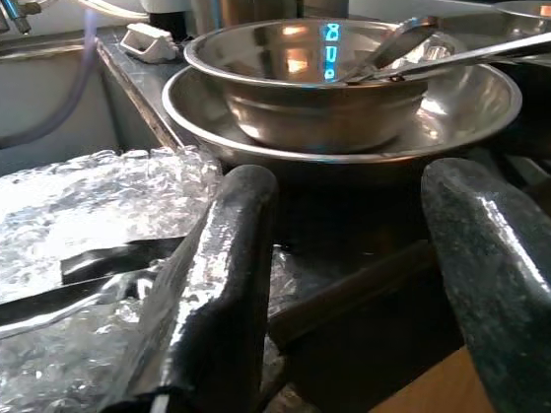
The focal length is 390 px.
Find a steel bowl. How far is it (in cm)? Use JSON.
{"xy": [276, 70], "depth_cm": 24.2}
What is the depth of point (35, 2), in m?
0.330
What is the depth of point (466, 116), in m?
0.204
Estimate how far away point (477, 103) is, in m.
0.203
